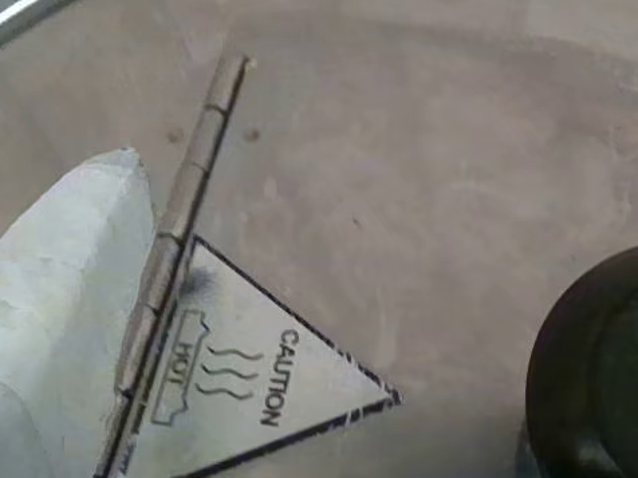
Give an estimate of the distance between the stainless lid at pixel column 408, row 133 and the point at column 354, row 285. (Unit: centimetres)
3.2 cm
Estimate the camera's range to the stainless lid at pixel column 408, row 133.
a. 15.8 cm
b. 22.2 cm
a
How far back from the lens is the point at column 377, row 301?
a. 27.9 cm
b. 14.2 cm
b
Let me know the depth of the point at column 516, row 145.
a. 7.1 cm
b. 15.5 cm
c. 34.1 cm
b
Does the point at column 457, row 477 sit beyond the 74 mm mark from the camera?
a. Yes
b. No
a
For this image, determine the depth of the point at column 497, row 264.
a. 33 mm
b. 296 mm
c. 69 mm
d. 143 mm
d
